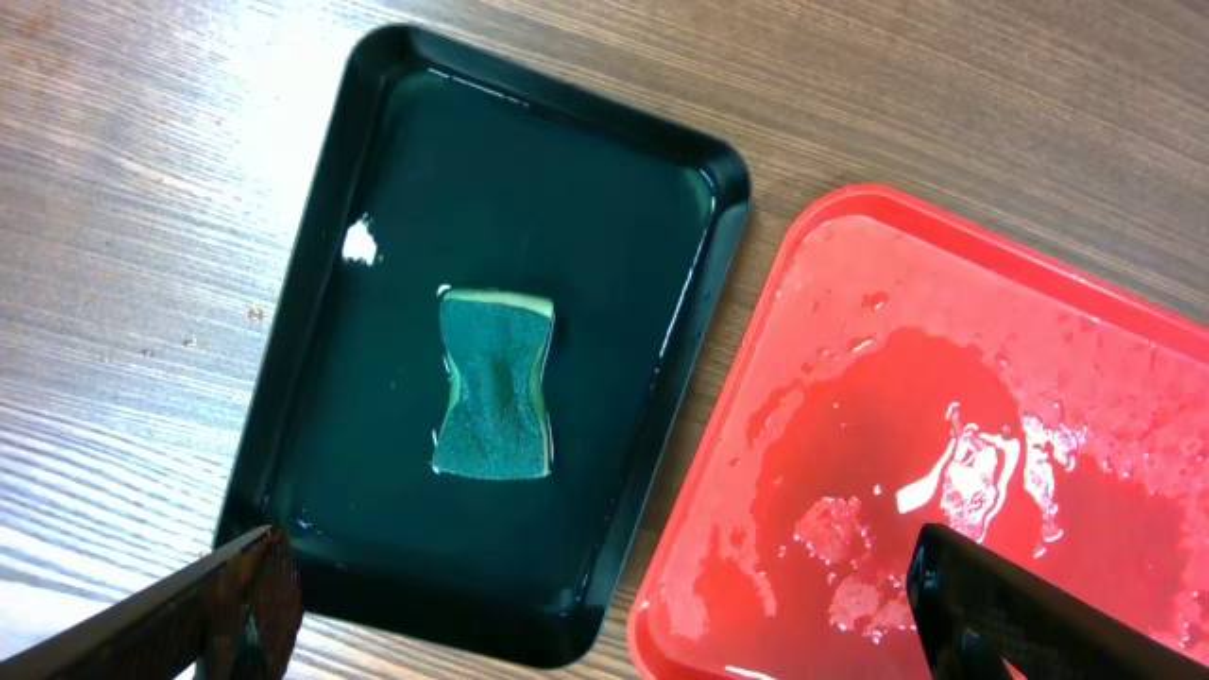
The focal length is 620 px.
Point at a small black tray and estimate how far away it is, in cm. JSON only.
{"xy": [588, 225], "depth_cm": 31.2}
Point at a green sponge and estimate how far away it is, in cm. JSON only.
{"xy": [495, 384], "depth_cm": 29.1}
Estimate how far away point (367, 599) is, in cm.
30.6
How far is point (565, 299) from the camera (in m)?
0.315
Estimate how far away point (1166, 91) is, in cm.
33.8
